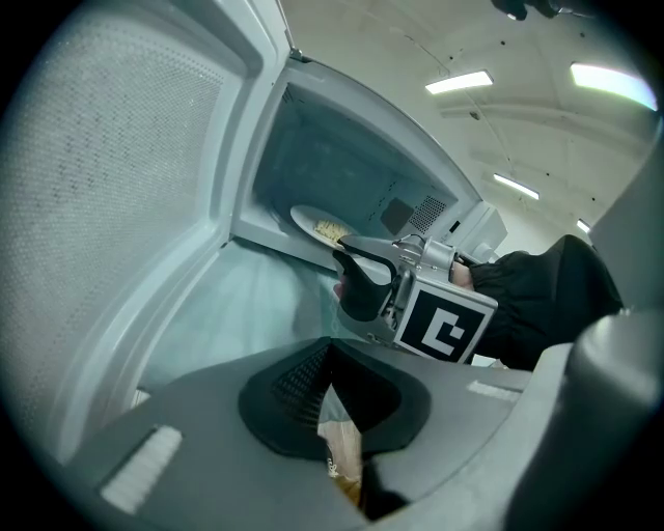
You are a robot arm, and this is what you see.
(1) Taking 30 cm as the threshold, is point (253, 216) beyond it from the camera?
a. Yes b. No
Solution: b
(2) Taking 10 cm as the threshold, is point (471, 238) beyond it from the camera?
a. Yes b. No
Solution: a
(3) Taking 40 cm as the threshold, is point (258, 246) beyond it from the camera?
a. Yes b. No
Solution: b
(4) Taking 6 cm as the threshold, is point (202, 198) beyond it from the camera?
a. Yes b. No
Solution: a
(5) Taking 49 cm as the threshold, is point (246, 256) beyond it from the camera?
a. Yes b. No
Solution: b
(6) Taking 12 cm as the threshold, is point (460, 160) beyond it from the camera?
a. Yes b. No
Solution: a
